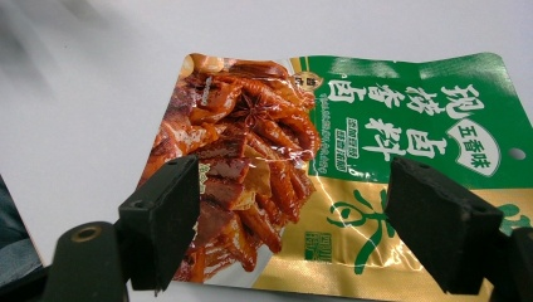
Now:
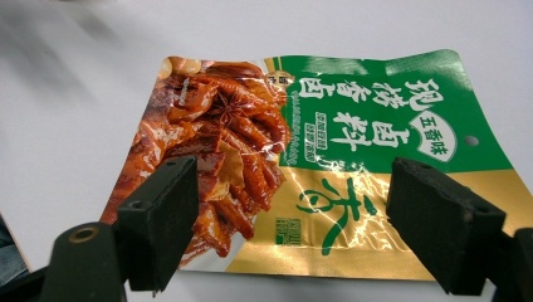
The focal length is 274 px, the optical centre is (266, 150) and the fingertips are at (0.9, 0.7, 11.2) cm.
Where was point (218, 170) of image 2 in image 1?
[243, 177]
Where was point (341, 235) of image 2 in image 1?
[375, 253]
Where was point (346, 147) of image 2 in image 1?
[379, 157]
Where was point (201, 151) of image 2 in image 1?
[225, 156]
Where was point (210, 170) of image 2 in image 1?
[235, 177]
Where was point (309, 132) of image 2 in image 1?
[340, 139]
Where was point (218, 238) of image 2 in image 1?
[243, 250]
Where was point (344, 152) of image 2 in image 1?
[377, 162]
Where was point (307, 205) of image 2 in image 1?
[338, 219]
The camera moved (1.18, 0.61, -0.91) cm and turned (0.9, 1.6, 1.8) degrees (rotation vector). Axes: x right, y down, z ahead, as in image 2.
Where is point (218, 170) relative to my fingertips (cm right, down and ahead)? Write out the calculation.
In image 1: (243, 177)
Lens distortion: small
Without the rotation = (243, 177) rotated by (-0.9, -1.6, -1.8) degrees = (236, 182)
Parallax in x = 236 − 218 = 18 px
Pixels from centre = 236 − 266 = -30 px
Depth = (focal length × move right − pixels from centre × move ahead) / parallax = (274 × 1.18 − (-30) × (-0.91)) / 18 = (323.32 − 27.3) / 18 = 296.02 / 18 = 16.4 cm
Right of the camera = (x − centre x) × depth / focal length = (218 − 266) × 16.4 / 274 = -2.9 cm
Down from the camera = (y − centre y) × depth / focal length = (170 − 150) × 16.4 / 274 = 1.2 cm
Offset = (right, down, depth) − fingertips = (-2.9, 1.2, 16.4) − (0.9, 0.7, 11.2) = (-3.8, 0.5, 5.2) cm
Between the fingers? no
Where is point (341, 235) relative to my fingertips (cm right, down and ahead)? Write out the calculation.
In image 1: (375, 253)
Lens distortion: small
Without the rotation = (375, 253) rotated by (-0.9, -1.6, -1.8) degrees = (370, 253)
Parallax in x = 370 − 341 = 29 px
Pixels from centre = 370 − 266 = 104 px
Depth = (focal length × move right − pixels from centre × move ahead) / parallax = (274 × 1.18 − 104 × (-0.91)) / 29 = (323.32 − (-94.64)) / 29 = 417.96 / 29 = 14.4 cm
Right of the camera = (x − centre x) × depth / focal length = (341 − 266) × 14.4 / 274 = 3.9 cm
Down from the camera = (y − centre y) × depth / focal length = (235 − 150) × 14.4 / 274 = 4.5 cm
Offset = (right, down, depth) − fingertips = (3.9, 4.5, 14.4) − (0.9, 0.7, 11.2) = (3.0, 3.8, 3.2) cm
Between the fingers? no
